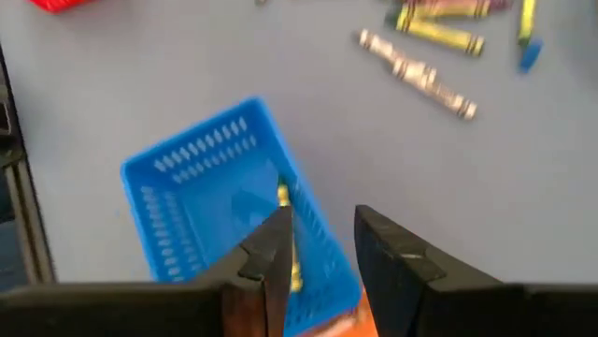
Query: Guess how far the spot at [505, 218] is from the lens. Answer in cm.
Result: 22.8 cm
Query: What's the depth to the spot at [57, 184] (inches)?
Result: 11.1 in
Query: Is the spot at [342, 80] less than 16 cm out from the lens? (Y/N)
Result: N
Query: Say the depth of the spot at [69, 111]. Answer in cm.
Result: 30.5 cm
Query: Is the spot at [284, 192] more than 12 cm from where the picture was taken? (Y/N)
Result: Y
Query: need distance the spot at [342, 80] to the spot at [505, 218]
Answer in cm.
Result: 17.3 cm
